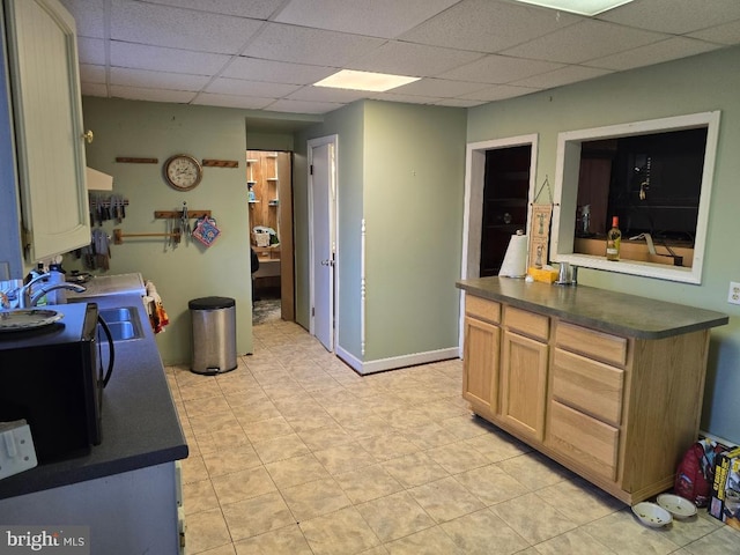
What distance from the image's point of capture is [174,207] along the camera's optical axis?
437cm

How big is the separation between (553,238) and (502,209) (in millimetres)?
1466

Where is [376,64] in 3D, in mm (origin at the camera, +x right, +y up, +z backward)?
(36, 1210, -2885)

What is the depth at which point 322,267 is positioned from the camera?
16.7ft

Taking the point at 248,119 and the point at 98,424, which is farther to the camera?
the point at 248,119

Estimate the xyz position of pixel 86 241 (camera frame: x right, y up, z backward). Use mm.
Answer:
(-1035, 133, -1854)

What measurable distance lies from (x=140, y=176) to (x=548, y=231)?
3272 millimetres

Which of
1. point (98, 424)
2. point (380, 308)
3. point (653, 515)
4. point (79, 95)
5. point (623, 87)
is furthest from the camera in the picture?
point (380, 308)

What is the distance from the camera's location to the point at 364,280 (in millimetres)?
4270

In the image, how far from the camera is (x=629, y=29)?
2254 millimetres

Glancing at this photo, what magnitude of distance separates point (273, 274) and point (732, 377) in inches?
226

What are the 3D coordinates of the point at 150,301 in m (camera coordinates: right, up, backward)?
(-1.49, -0.16, -3.47)

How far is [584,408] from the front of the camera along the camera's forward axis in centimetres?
262

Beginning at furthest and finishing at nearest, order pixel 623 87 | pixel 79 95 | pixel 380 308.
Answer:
pixel 380 308 > pixel 623 87 > pixel 79 95

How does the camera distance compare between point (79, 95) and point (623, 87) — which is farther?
point (623, 87)

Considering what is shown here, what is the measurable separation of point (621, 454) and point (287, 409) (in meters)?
2.19

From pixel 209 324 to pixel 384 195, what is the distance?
1825mm

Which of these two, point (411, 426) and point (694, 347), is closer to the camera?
point (694, 347)

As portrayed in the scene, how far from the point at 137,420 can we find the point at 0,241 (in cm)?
62

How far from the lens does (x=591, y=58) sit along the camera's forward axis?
8.91ft

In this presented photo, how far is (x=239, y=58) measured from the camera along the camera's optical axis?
9.02 feet

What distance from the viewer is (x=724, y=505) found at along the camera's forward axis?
2420 mm

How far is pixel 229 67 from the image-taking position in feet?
9.70
